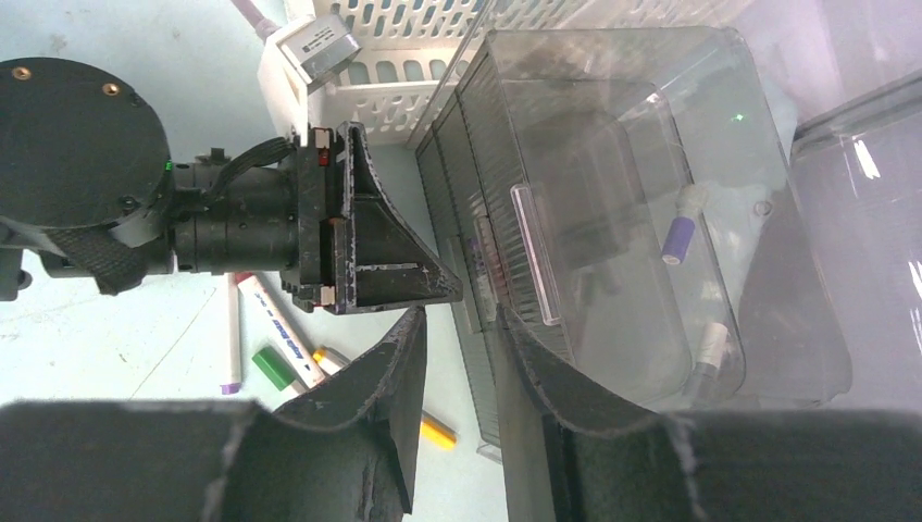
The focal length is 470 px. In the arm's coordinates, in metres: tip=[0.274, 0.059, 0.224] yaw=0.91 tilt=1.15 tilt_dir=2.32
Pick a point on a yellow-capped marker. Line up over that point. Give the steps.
Yellow-capped marker: at (436, 432)
Going straight down, the gripper lands at: (364, 345)
Error right in the image ≈ 0.055 m
Error up in the image ≈ -0.062 m
Image right, in the arm's axes = (cos(yaw), sin(yaw)) = (cos(0.91), sin(0.91)) = (0.614, 0.790)
Image up, in the arm's axes = (-sin(yaw), cos(yaw)) = (-0.790, 0.614)
Move = error right × image right + error up × image up = 0.055 × (0.614, 0.790) + (-0.062) × (-0.790, 0.614) = (0.083, 0.005) m
New position = tip + move = (0.274, 0.059) + (0.083, 0.005) = (0.357, 0.064) m
Distance to move = √(0.083² + 0.005²) = 0.083 m
Lined up to begin with (within 0.02 m)? 0.083 ≥ 0.02, so no
